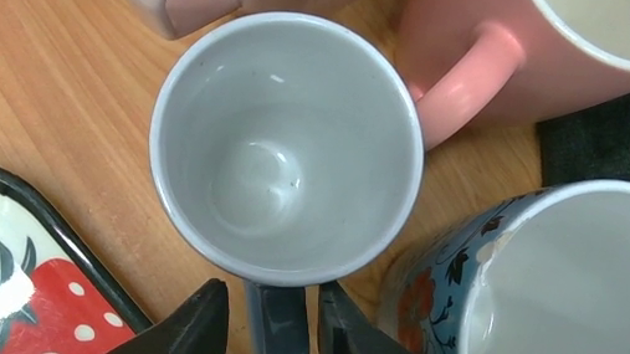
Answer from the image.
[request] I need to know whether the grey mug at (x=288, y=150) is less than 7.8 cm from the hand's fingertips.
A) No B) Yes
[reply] B) Yes
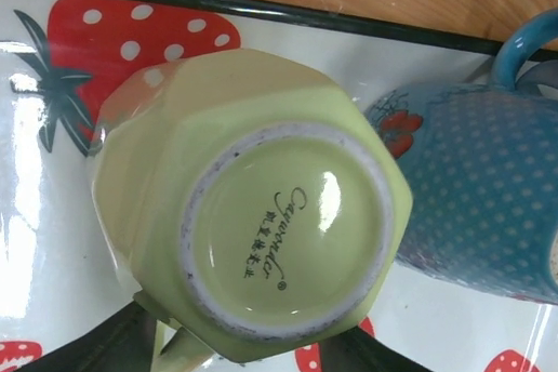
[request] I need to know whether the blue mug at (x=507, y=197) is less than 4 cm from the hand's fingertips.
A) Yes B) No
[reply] B) No
